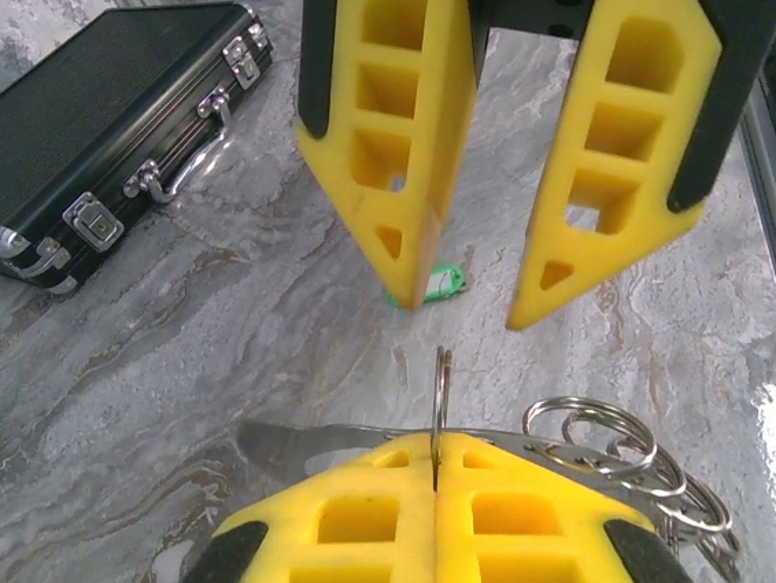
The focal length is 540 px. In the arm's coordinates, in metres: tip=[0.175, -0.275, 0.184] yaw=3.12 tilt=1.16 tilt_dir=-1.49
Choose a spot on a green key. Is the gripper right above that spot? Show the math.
Green key: at (446, 281)
Spot straight below the gripper: below the picture
Gap right in the picture ≈ -0.029 m
Gap up in the picture ≈ 0.167 m
Picture right, in the arm's axes = (cos(yaw), sin(yaw)) = (cos(3.12), sin(3.12)) = (-1.000, 0.022)
Picture up, in the arm's axes = (-sin(yaw), cos(yaw)) = (-0.022, -1.000)
Move = gap right × picture right + gap up × picture up = -0.029 × (-1.000, 0.022) + 0.167 × (-0.022, -1.000) = (0.025, -0.168) m
New position = tip + move = (0.175, -0.275) + (0.025, -0.168) = (0.200, -0.443) m
Distance to move = √(0.025² + (-0.168)²) = 0.170 m
Lined up (within 0.02 m)? 0.170 ≥ 0.02, so no
